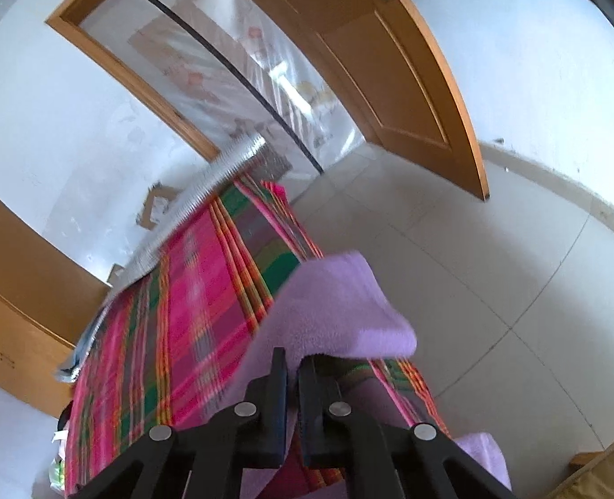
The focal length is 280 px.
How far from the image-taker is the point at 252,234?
300 millimetres

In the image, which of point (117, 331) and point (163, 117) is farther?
point (163, 117)

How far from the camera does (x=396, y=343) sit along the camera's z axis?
0.440 feet

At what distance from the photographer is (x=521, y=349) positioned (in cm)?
54.8

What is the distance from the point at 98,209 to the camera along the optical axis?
44.24 inches

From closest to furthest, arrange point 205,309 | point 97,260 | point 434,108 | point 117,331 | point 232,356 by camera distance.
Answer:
point 232,356 → point 205,309 → point 117,331 → point 434,108 → point 97,260

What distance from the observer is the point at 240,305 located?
0.755 feet

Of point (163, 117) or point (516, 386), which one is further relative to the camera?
point (163, 117)

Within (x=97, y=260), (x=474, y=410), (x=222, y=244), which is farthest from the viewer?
(x=97, y=260)

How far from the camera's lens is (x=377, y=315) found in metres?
0.139

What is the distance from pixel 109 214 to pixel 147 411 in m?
1.328

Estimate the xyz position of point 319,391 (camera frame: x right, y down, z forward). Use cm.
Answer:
(0.5, 4.7, 8.3)

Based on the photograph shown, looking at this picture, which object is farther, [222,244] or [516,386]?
[516,386]

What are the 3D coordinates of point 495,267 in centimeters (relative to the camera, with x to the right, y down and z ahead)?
(62.5, 3.9, 74.7)

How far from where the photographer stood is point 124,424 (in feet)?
0.761

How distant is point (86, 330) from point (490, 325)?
114.8 centimetres

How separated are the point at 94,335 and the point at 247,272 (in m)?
0.602

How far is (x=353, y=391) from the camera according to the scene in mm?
125

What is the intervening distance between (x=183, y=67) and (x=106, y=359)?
4.963 ft

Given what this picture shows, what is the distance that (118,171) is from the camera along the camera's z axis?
3.571 ft

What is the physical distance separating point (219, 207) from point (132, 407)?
0.342 meters

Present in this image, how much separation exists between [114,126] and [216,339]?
1.323 meters

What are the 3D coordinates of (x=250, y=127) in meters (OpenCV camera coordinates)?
(-0.326, -0.743, 1.508)
